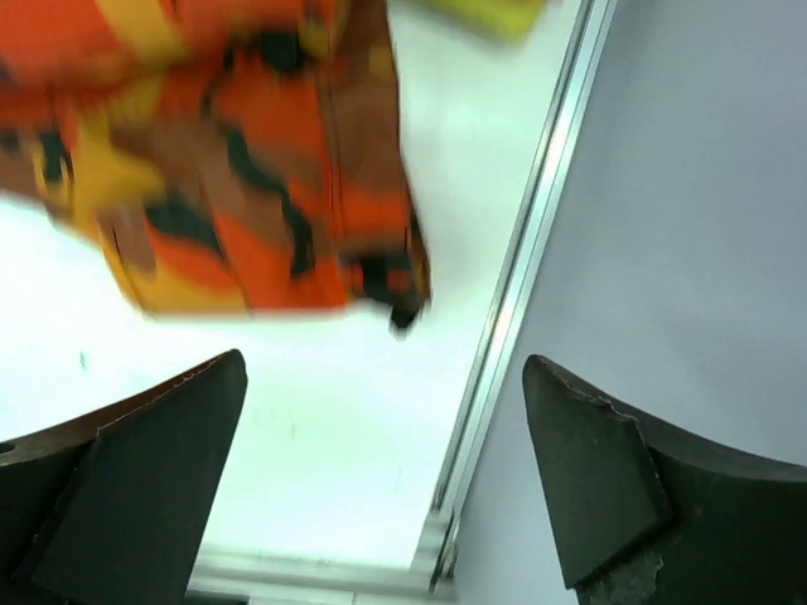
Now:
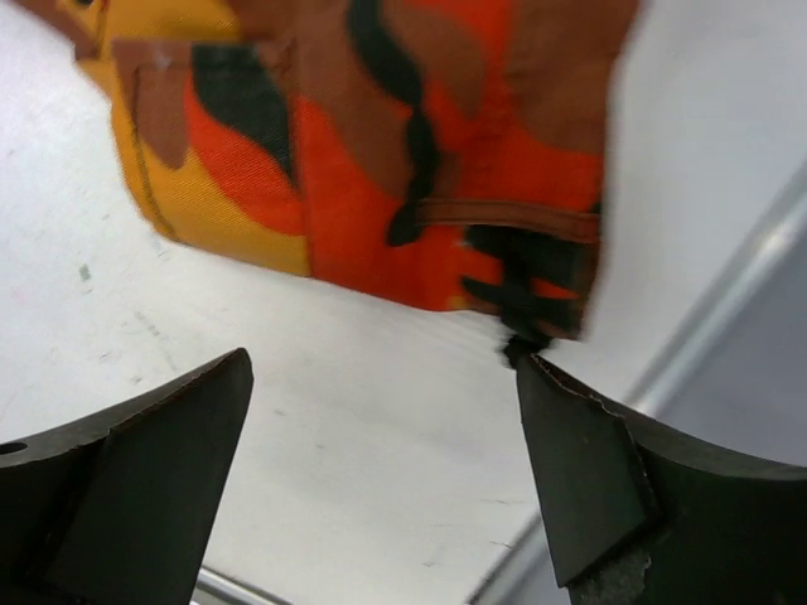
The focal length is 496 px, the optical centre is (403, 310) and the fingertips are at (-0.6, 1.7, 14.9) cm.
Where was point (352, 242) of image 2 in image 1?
[270, 285]
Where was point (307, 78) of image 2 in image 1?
[214, 198]
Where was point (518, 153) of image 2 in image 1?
[357, 205]
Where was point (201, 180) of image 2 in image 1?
[168, 277]
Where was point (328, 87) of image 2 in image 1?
[229, 200]
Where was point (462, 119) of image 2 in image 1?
[316, 198]
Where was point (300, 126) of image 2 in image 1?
[219, 227]
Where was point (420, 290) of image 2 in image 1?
[323, 301]
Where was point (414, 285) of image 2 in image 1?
[318, 299]
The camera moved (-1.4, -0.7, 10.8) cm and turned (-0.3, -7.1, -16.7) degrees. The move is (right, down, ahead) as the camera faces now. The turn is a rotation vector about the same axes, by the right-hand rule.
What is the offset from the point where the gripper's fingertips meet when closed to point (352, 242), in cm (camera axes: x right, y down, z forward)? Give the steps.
Match in image 1: (270, 285)
Lens distortion: small
Corrected for the turn = (270, 285) rotated by (0.3, 7.1, 16.7) degrees = (346, 256)
Shift in y = 256 - 242 = 14 px
Pixels from centre = 256 - 310 = -54 px
Depth = (focal length * move down - pixels from centre * move ahead) / shift = (496 * (-0.7) - (-54) * 10.8) / 14 = (-347.2 - (-583.2)) / 14 = 236 / 14 = 16.9 cm
Right of the camera = (x - centre x) * depth / focal length = (352 - 403) * 16.9 / 496 = -1.7 cm
Down from the camera = (y - centre y) * depth / focal length = (242 - 310) * 16.9 / 496 = -2.3 cm
From the fingertips = (right, down, depth) - fingertips = (-1.7, -2.3, 16.9) - (-0.6, 1.7, 14.9) = (-1.1, -4.0, 2.0) cm
If I closed now, would that point be between the fingertips? no
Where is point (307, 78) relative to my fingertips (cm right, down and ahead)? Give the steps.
Match in image 1: (214, 198)
Lens distortion: small
Corrected for the turn = (214, 198) rotated by (0.3, 7.1, 16.7) degrees = (319, 160)
Shift in y = 160 - 78 = 82 px
Pixels from centre = 160 - 310 = -150 px
Depth = (focal length * move down - pixels from centre * move ahead) / shift = (496 * (-0.7) - (-150) * 10.8) / 82 = (-347.2 - (-1620)) / 82 = 1272.8 / 82 = 15.5 cm
Right of the camera = (x - centre x) * depth / focal length = (307 - 403) * 15.5 / 496 = -3.0 cm
Down from the camera = (y - centre y) * depth / focal length = (78 - 310) * 15.5 / 496 = -7.2 cm
From the fingertips = (right, down, depth) - fingertips = (-3.0, -7.2, 15.5) - (-0.6, 1.7, 14.9) = (-2.4, -8.9, 0.6) cm
If I closed now, would that point be between the fingertips? no
